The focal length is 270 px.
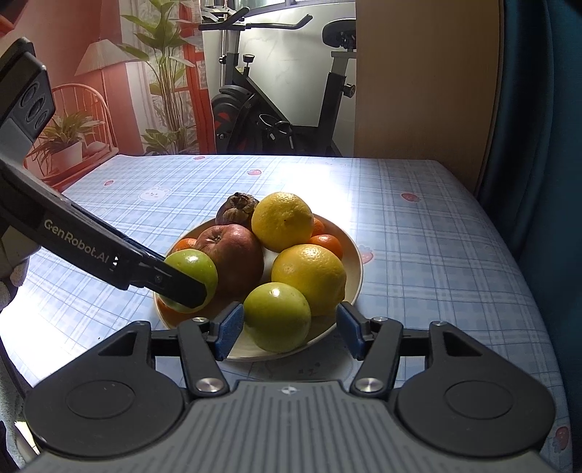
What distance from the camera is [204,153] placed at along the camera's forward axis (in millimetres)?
1311

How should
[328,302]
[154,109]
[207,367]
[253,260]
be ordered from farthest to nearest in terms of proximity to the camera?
1. [154,109]
2. [253,260]
3. [328,302]
4. [207,367]

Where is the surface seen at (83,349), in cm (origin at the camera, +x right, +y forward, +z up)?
(-21.0, 20.7, -11.3)

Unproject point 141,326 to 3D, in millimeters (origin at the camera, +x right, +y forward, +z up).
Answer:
(-50, 81, -30)

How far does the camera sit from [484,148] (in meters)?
0.432

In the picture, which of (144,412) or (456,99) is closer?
(144,412)

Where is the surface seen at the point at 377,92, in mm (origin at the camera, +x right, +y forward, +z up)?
(201, 523, 328)

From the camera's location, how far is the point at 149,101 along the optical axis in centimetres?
96.9

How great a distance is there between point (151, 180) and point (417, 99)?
582 millimetres

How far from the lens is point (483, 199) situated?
0.486m

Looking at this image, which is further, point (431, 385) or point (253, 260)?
point (253, 260)

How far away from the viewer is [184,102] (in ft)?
3.603

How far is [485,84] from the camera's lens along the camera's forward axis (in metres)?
0.357

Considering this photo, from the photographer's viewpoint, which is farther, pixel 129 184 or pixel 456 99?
pixel 129 184

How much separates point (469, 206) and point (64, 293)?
615mm

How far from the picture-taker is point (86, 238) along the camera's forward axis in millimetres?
89

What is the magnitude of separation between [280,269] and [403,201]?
261 mm

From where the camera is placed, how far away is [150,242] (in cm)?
33.7

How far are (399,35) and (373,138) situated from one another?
0.261m

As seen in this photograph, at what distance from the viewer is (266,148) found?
1.283 meters

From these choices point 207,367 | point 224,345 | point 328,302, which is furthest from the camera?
point 328,302

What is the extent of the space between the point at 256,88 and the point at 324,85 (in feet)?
1.168

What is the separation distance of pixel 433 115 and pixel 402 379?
51.9cm
